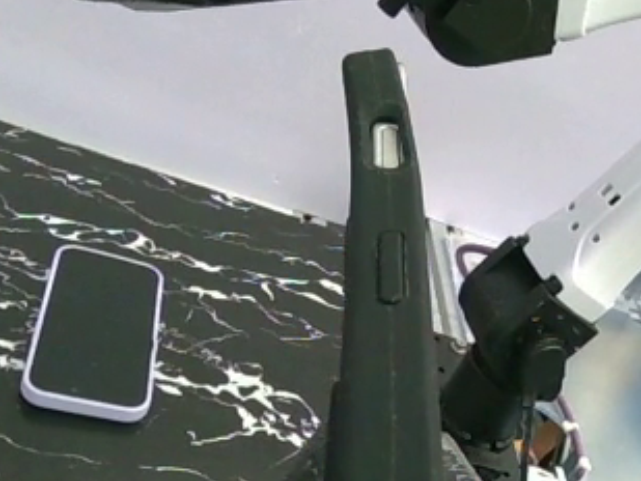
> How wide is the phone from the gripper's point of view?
7.7 cm
